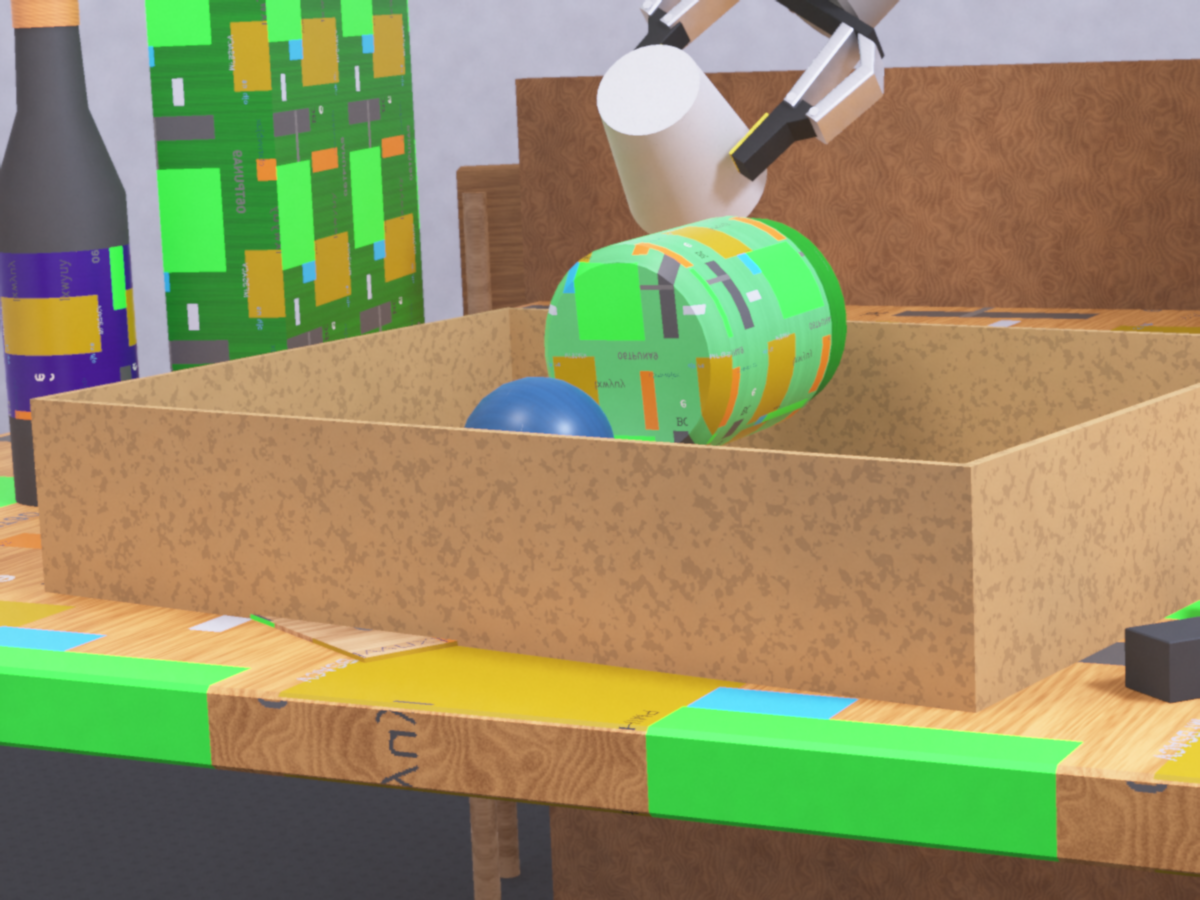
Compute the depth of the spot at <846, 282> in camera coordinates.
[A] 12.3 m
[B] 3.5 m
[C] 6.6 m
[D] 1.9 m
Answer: [D] 1.9 m
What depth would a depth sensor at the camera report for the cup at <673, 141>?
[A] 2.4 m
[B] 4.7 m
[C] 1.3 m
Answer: [C] 1.3 m
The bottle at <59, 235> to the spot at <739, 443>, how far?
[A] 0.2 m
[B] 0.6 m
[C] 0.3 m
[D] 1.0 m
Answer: [C] 0.3 m
